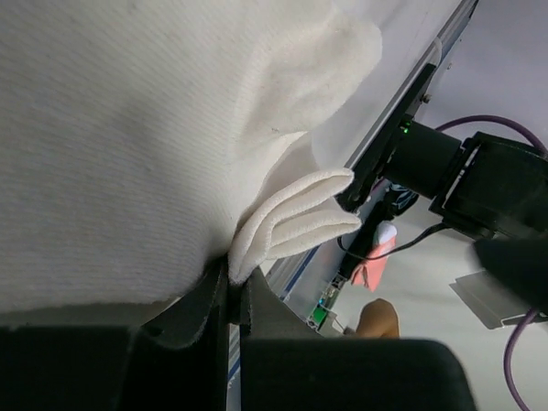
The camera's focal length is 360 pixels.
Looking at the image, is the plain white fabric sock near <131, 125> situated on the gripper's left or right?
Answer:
left
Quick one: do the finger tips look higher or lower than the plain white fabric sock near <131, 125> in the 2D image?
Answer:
lower
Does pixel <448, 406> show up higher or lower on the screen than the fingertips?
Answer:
lower
